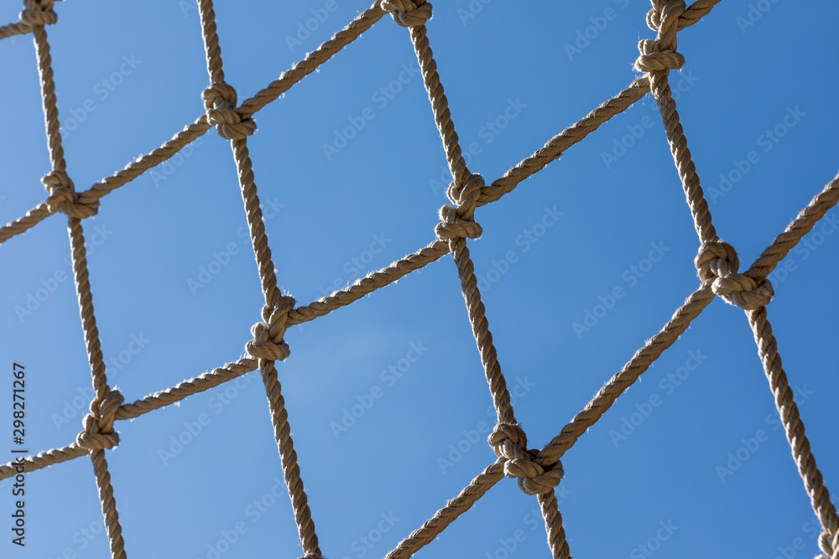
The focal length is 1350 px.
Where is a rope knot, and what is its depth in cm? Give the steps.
Position in the image: (523, 460)
Edge pixels: (494, 429), (551, 490)
Size in pixels = sqrt((551 - 494)**2 + (490 - 429)**2) = 83 px
Actual size ~ 5.8 cm
Depth = focal length * actual size / size in pixels = 1350 * 5.8 / 83 = 94.3 cm
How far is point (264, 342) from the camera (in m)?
1.073
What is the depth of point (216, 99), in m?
1.147
